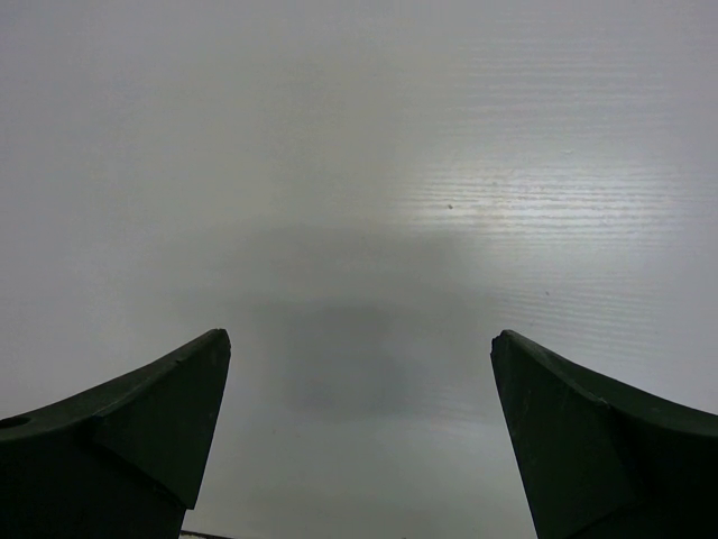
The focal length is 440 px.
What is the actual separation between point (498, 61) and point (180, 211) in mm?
220

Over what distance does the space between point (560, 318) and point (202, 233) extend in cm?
23.2

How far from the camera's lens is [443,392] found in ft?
0.898

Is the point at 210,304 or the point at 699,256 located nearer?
the point at 699,256

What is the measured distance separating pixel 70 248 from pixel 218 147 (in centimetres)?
13.4

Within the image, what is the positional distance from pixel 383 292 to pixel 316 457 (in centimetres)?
12.0

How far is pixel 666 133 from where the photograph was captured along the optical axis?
0.241 m

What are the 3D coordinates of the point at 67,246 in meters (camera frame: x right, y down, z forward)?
(-0.213, -0.020, 0.311)

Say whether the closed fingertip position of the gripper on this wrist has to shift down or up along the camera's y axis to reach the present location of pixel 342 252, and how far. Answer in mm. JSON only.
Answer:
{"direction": "up", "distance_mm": 36}

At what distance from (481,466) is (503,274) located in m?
0.121

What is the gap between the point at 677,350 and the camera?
0.249 meters

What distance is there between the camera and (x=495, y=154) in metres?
0.257

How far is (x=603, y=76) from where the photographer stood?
244 mm

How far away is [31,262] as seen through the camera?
317mm

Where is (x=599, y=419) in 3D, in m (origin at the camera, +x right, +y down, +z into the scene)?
(0.044, 0.027, 0.082)

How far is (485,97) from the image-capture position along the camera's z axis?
25.5 centimetres

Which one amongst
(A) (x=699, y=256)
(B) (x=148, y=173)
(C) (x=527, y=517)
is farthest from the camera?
(B) (x=148, y=173)

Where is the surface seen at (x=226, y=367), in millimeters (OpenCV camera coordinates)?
(-47, 31, 147)

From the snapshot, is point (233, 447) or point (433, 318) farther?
point (233, 447)

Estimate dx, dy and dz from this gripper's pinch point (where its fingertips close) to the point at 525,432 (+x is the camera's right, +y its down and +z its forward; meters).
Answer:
(0.046, 0.021, -0.029)

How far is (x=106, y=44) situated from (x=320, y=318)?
0.766ft

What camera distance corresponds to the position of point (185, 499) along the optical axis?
0.368 feet

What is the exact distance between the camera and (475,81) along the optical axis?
0.256 metres

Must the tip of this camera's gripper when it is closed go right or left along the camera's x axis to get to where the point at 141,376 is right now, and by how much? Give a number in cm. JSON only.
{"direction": "left", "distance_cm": 4.9}

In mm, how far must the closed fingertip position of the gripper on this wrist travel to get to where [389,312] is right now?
127

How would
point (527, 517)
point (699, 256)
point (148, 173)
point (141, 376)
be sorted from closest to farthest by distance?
point (141, 376)
point (699, 256)
point (527, 517)
point (148, 173)

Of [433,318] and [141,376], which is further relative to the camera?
[433,318]
